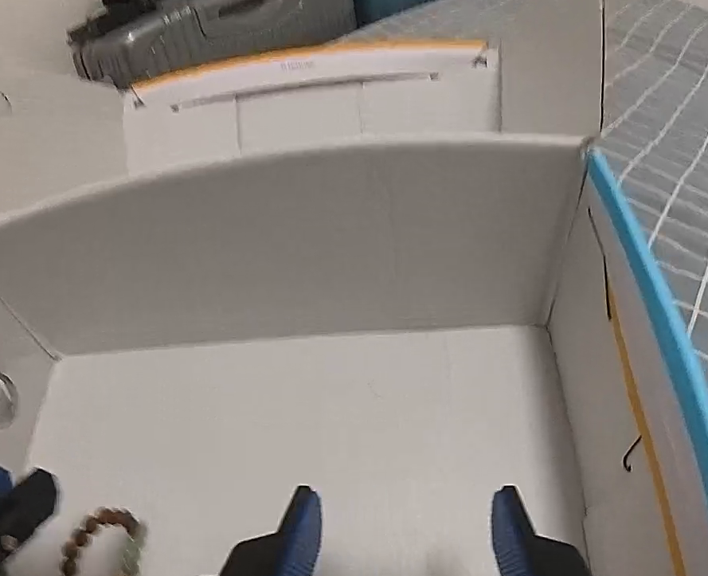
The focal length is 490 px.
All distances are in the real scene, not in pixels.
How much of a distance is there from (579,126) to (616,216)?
0.191 ft

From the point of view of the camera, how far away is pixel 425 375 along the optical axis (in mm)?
247

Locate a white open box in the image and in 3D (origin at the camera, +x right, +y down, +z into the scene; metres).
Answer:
(319, 420), at (-0.018, 0.065, 0.239)

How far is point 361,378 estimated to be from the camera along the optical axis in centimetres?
25.2

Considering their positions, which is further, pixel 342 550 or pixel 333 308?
pixel 333 308

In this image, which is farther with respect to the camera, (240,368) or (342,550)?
(240,368)

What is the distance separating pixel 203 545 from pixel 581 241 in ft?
0.722

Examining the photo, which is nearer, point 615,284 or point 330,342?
point 615,284

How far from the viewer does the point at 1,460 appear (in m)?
0.228

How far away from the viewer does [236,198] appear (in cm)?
20.7

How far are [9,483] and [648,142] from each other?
0.580m

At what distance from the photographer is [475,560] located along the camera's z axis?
0.180m

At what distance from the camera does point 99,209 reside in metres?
0.209

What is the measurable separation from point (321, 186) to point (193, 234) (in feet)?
0.218

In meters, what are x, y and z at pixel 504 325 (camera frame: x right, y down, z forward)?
(0.082, 0.019, 0.260)

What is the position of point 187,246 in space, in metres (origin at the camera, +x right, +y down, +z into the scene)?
(-0.080, -0.022, 0.227)

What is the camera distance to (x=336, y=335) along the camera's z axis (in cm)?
27.2

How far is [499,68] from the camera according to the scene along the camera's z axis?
1.243ft
